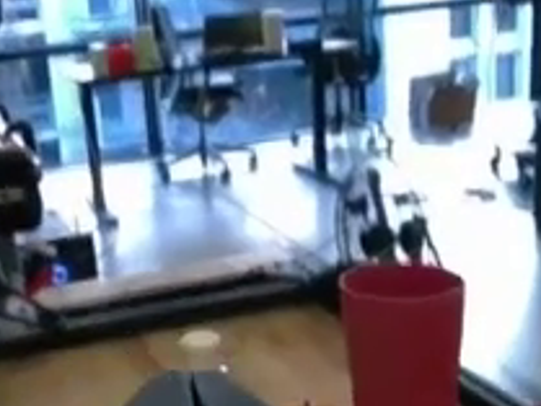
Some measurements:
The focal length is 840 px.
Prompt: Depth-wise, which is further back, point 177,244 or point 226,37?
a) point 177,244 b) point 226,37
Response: b

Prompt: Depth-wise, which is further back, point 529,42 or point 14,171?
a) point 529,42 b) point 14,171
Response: a

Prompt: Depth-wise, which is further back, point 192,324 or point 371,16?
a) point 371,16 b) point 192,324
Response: a

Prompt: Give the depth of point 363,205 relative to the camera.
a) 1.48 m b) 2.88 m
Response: b

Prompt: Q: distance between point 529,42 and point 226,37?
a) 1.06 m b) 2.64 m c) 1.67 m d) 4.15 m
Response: c

